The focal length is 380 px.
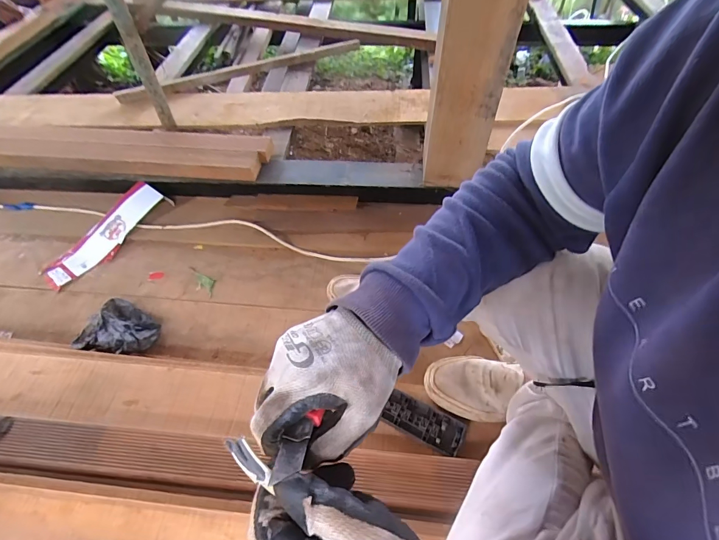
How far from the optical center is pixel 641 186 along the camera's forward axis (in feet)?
0.751

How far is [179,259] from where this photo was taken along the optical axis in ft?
3.300

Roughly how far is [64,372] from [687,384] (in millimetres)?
921

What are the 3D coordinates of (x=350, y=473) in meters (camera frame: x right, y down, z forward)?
(-0.006, 0.137, 0.253)

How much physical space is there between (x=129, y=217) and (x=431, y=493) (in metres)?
1.024

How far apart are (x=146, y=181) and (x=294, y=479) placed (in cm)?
108.7

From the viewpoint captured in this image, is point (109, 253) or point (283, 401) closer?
point (283, 401)

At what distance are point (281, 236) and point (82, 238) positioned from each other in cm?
56.6

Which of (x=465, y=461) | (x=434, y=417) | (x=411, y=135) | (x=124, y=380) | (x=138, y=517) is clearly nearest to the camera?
(x=138, y=517)

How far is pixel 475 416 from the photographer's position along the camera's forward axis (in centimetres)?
63.0

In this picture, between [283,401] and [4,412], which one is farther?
[4,412]

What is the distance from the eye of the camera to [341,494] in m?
0.218

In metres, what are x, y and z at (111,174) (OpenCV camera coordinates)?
(-0.704, -0.272, 1.068)

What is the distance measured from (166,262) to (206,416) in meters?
0.502

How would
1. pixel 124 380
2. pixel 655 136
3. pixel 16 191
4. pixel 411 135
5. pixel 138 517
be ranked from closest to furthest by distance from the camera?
pixel 655 136
pixel 138 517
pixel 124 380
pixel 16 191
pixel 411 135

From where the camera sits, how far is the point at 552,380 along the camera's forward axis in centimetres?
43.0

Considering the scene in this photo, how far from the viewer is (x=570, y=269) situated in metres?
0.397

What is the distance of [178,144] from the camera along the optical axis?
3.543 ft

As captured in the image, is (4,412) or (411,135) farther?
(411,135)

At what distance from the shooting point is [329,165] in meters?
1.014

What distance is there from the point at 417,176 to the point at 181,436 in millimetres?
785

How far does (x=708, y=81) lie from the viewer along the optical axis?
0.603 feet

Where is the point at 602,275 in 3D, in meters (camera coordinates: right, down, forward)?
(0.259, 0.006, 0.402)
